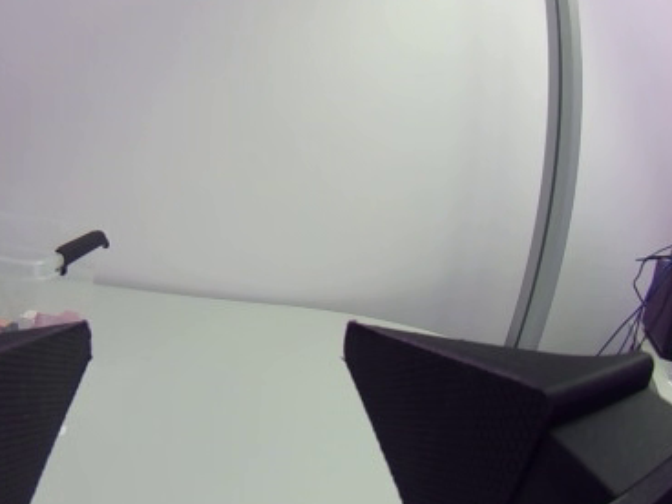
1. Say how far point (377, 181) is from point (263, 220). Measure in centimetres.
23.9
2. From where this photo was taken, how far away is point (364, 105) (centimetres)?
78.4
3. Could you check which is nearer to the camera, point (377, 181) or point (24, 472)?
point (24, 472)
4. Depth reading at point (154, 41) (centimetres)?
65.4
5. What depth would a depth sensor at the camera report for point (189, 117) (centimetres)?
71.0
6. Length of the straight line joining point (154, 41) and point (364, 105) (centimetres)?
42.6
